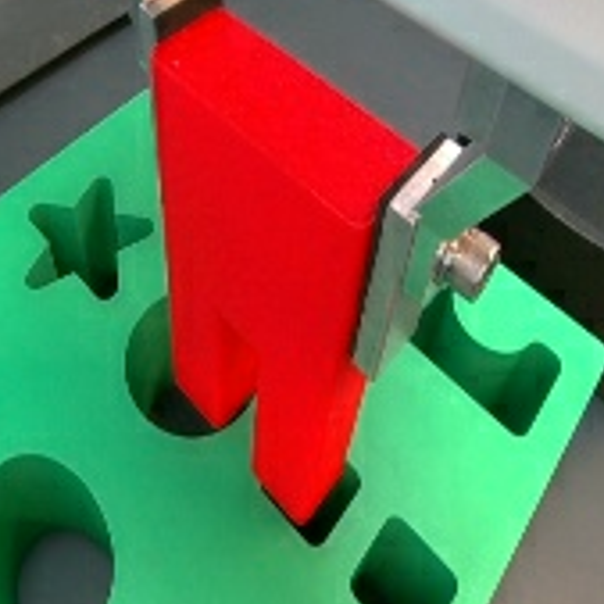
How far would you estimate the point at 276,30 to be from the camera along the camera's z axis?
412mm

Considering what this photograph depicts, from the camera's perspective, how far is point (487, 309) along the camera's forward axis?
0.24 meters

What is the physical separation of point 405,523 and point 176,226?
0.354 feet

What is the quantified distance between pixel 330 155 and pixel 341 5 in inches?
13.71

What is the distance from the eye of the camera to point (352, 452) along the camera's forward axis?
20.2 cm

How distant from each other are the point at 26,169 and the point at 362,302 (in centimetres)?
26.2

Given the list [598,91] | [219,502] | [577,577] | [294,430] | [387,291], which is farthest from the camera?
[577,577]

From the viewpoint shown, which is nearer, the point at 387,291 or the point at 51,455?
the point at 387,291

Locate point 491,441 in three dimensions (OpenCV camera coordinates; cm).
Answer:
(6.9, 3.9, 21.2)

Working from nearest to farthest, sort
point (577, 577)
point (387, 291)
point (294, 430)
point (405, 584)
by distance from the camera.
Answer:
1. point (387, 291)
2. point (294, 430)
3. point (405, 584)
4. point (577, 577)

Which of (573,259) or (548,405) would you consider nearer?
(548,405)

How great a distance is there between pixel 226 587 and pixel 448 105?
0.999 feet

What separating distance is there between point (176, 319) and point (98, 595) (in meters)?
0.10

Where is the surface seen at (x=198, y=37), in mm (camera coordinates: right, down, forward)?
(-25, -48, 137)

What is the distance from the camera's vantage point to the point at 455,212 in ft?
0.34

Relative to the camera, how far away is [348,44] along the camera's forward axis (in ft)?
1.35

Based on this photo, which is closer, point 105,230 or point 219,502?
point 219,502

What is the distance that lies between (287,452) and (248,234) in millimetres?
56

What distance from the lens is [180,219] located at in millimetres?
148

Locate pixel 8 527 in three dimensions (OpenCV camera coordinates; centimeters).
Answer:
(-11.2, 6.4, 19.9)

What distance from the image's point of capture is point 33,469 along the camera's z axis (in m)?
0.19

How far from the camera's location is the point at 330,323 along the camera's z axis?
125mm

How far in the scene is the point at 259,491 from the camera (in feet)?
0.62
